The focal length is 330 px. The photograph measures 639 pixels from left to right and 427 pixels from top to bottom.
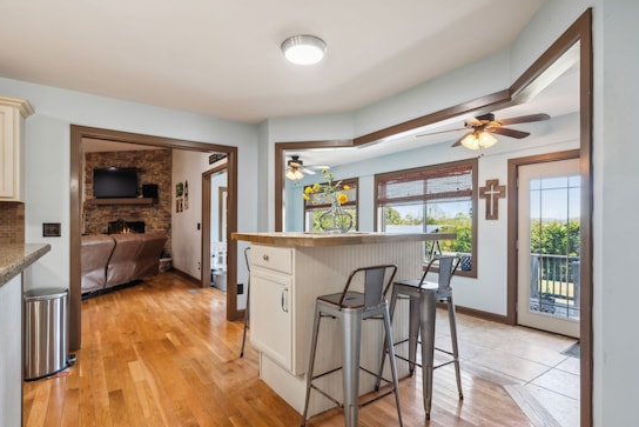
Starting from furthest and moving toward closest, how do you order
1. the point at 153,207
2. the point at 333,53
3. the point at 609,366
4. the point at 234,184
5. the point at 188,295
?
the point at 153,207, the point at 188,295, the point at 234,184, the point at 333,53, the point at 609,366

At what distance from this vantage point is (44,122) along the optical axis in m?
2.83

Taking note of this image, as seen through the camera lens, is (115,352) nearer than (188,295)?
Yes

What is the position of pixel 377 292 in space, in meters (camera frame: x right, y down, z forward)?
(0.31, 0.43, 1.76)

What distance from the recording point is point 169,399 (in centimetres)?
209

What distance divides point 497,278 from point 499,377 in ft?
6.14

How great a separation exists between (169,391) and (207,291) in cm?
326

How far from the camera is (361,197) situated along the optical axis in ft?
20.5

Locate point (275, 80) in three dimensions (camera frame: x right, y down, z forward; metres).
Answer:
(-0.39, -1.14, 2.85)

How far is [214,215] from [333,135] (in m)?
3.46

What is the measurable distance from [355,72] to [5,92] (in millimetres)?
2972

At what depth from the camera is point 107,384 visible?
2.27m

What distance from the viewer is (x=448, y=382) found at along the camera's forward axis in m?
2.47

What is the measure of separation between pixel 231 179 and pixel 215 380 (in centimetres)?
228

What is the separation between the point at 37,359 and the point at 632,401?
3.55 metres

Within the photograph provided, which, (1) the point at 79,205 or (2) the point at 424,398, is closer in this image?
(2) the point at 424,398

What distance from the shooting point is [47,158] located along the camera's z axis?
283 cm

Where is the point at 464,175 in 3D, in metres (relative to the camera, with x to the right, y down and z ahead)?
(2.00, -0.51, 4.66)

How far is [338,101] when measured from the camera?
338 centimetres

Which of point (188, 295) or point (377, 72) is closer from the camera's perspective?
point (377, 72)

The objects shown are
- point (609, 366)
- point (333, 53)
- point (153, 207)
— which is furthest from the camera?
point (153, 207)

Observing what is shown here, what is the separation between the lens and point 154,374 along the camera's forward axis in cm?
242

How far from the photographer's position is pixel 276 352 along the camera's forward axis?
2022mm
